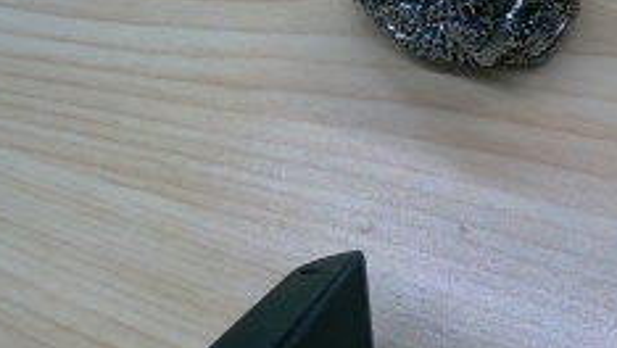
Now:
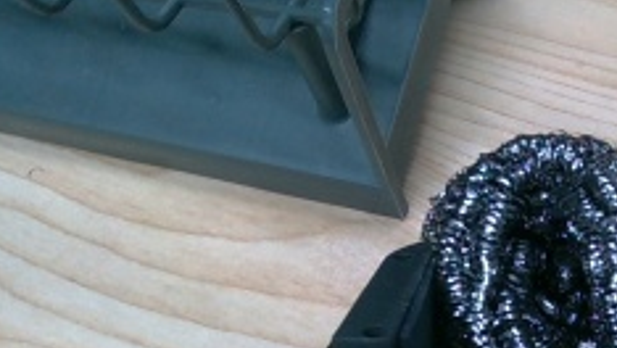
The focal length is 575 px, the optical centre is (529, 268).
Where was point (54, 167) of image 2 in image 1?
out of view
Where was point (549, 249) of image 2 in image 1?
out of view
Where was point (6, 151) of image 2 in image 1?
out of view
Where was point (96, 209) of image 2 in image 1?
out of view
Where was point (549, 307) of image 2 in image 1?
out of view
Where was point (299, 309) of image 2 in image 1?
[224, 7]
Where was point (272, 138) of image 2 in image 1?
out of view
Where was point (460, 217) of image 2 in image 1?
out of view
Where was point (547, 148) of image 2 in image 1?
out of view
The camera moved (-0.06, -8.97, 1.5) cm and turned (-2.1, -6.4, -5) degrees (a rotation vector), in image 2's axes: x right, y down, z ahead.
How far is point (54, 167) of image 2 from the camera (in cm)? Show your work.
Same point in image 1: out of view, so can't triangulate
Depth ~ 16.2 cm
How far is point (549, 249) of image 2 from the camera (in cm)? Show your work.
Same point in image 1: out of view, so can't triangulate
Depth ~ 9.6 cm
